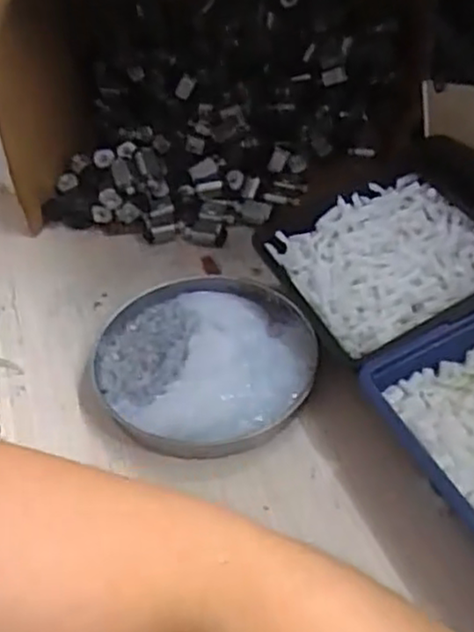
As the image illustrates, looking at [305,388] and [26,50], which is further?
[26,50]

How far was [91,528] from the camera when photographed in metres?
0.21

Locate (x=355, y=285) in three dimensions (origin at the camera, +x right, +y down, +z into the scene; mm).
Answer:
(79, -20, 461)

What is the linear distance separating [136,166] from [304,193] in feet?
0.47

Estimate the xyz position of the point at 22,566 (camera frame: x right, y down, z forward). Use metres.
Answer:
(-0.057, 0.066, 0.192)

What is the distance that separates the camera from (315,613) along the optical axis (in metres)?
0.20

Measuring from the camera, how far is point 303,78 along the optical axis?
0.67 m

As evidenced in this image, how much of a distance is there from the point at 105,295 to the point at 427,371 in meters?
0.25

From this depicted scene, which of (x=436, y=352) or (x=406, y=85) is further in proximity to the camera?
(x=406, y=85)

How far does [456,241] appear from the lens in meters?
0.46

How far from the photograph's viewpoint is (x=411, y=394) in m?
0.41

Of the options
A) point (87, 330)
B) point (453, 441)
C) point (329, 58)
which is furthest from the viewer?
point (329, 58)

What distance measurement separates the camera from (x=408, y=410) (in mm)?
397

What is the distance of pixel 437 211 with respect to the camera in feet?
1.58

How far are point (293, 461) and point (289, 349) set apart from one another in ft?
0.25

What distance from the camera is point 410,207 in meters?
0.49

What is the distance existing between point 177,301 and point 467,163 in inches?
9.26

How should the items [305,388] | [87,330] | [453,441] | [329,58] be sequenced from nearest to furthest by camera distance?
1. [453,441]
2. [305,388]
3. [87,330]
4. [329,58]

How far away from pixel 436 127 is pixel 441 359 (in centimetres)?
19.1

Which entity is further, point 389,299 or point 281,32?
point 281,32

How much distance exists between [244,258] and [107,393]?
16.1 cm

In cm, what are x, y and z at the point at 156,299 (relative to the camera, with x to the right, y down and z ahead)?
(-5.9, -1.3, 51.7)

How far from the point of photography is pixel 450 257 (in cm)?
46.0
